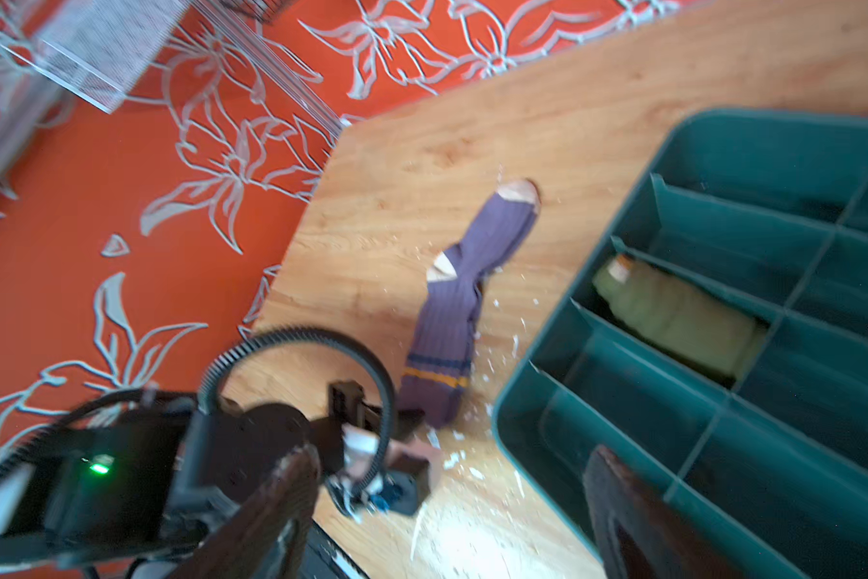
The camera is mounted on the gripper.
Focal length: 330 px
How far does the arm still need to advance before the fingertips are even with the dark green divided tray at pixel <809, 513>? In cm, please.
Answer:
5.9cm
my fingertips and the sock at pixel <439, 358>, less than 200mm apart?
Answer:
No
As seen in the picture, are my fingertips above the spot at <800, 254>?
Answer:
No
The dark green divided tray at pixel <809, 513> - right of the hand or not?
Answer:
Yes
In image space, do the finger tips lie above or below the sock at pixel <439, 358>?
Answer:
Below
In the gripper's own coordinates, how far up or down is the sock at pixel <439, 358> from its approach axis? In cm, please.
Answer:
17.6cm down
